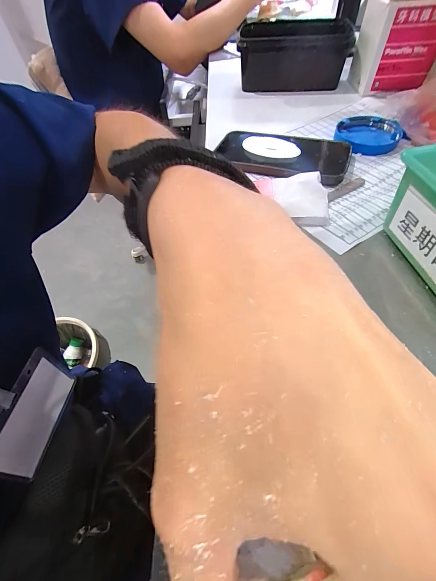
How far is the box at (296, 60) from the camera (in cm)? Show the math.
Edges: (237, 48), (355, 43)
Actual size ~ 21.1 cm
Apparent size = sqrt((355 - 237)**2 + (48 - 43)**2) = 118 px
Focal length ~ 270 px
Distance = focal length * actual size / apparent size = 270 * 21.1 / 118 = 48.3 cm
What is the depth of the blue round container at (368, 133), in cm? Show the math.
Edges: (334, 133), (402, 137)
Actual size ~ 9.0 cm
Apparent size = sqrt((402 - 334)**2 + (137 - 133)**2) = 68 px
Distance = focal length * actual size / apparent size = 270 * 9.0 / 68 = 35.7 cm
